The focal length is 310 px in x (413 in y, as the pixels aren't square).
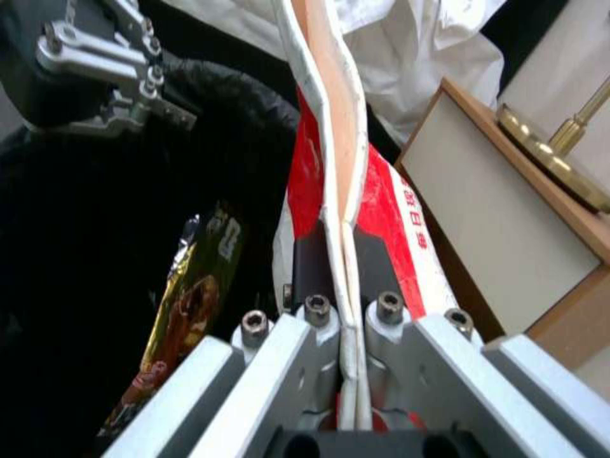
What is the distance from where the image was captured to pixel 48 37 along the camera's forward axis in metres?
0.154

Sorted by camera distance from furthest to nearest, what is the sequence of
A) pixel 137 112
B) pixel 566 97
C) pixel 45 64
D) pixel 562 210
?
1. pixel 566 97
2. pixel 562 210
3. pixel 137 112
4. pixel 45 64

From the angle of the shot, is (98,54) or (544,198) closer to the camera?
(98,54)

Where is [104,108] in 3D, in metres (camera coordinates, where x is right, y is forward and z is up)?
(-0.128, 0.193, 0.058)

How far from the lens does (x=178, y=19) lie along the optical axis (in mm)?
516

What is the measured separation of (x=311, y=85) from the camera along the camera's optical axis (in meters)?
0.128

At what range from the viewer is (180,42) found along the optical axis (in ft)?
1.782

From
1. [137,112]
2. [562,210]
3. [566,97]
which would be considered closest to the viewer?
[137,112]

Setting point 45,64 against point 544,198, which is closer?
point 45,64

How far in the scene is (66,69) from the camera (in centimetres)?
16.1

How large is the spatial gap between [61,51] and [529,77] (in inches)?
39.05

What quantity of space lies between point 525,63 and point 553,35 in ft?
0.221

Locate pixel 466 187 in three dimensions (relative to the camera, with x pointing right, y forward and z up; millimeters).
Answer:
(298, 575, 59)

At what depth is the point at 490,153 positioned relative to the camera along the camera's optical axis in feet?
1.768

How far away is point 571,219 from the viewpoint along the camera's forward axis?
42.6cm

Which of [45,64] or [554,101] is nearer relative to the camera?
[45,64]

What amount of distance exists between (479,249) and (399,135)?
0.305 meters

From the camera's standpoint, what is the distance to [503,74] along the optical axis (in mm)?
838

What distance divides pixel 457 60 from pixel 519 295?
454 millimetres

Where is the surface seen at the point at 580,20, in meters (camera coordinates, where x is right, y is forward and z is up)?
(0.638, 0.720, 0.366)

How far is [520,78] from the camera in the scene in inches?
32.55

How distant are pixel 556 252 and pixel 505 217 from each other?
0.082 metres

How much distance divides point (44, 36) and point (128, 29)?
4.7 cm
